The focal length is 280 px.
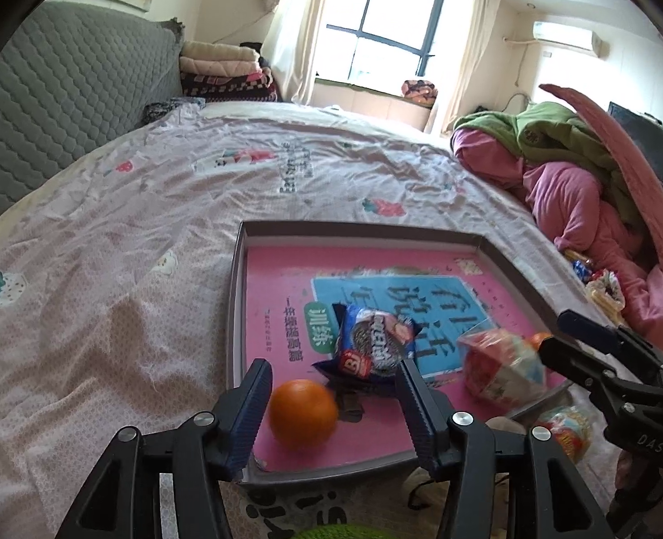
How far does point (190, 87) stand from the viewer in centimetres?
126.8

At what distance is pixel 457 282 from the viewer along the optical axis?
28.3 cm

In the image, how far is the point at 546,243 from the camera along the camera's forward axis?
1.713 ft

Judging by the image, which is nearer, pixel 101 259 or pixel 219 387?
pixel 219 387

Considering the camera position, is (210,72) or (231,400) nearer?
(231,400)

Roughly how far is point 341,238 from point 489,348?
0.610 ft

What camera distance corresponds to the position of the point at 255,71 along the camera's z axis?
1.358 metres

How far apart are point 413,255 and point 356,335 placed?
169 millimetres

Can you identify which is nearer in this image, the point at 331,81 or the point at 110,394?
the point at 110,394

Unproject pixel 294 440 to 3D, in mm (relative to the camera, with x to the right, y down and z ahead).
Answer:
(-19, 85, 118)

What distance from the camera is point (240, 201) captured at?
1.107 feet

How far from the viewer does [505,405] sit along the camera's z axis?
5.46 inches

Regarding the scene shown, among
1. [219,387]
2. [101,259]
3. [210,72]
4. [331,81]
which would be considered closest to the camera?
[219,387]

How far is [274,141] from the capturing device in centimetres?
57.7

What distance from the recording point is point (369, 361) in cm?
15.6

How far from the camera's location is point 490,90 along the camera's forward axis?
2.312 metres

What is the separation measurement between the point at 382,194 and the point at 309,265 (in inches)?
9.66

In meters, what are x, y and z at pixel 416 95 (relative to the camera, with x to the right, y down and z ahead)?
(0.863, -1.838, 2.385)

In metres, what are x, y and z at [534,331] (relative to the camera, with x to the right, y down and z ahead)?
(0.219, 0.062, 0.234)

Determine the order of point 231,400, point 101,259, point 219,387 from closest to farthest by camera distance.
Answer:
1. point 231,400
2. point 219,387
3. point 101,259

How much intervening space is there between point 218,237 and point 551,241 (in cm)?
73.9

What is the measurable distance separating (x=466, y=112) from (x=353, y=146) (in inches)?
108.03

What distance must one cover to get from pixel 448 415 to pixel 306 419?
73 mm
